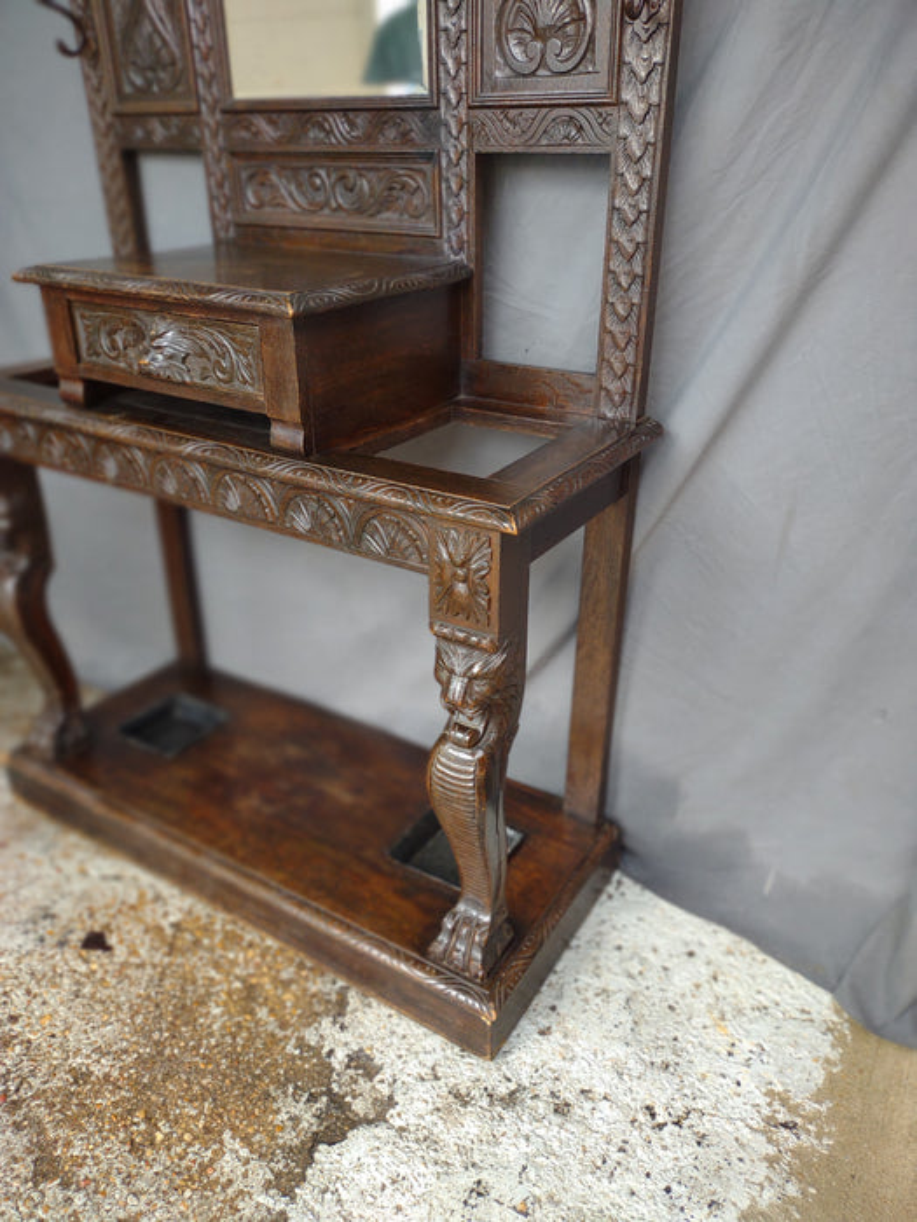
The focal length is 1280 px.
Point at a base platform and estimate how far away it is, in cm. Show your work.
Location: (315, 838)
Edges: (21, 749), (561, 948)
Apparent size = √((561 − 21)² + (948 − 749)²) = 576 px
Actual size ≈ 89.0 cm
Depth = focal length × actual size ÷ apparent size = 1280 × 89.0 ÷ 576 = 197.8 cm
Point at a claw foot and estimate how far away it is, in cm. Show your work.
Location: (470, 941)
Edges: (432, 957), (510, 926)
Apparent size = √((510 − 432)² + (957 − 926)²) = 84 px
Actual size ≈ 11.2 cm
Depth = focal length × actual size ÷ apparent size = 1280 × 11.2 ÷ 84 = 170.7 cm
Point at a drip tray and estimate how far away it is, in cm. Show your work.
Location: (437, 849)
Edges: (392, 851), (517, 847)
Apparent size = √((517 − 392)² + (851 − 847)²) = 125 px
Actual size ≈ 19.3 cm
Depth = focal length × actual size ÷ apparent size = 1280 × 19.3 ÷ 125 = 197.6 cm
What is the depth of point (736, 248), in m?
1.612
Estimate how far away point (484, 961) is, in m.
1.684
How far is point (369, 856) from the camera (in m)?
1.921
